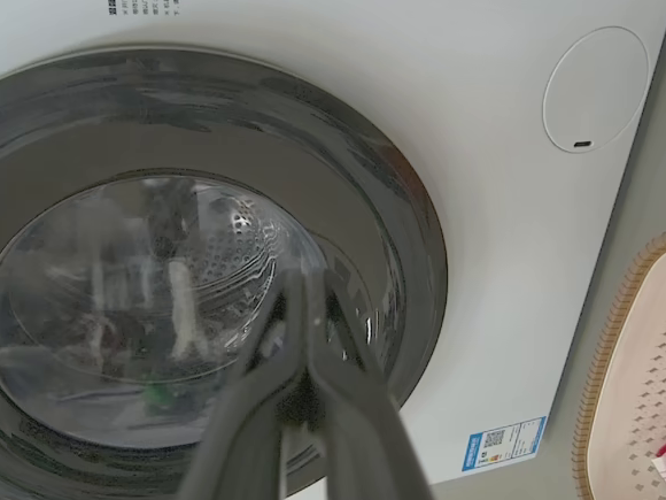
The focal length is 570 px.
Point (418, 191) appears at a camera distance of 0.47 m.
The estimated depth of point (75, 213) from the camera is 0.43 m.
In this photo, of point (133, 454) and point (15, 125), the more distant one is point (133, 454).
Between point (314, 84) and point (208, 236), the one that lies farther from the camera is point (208, 236).
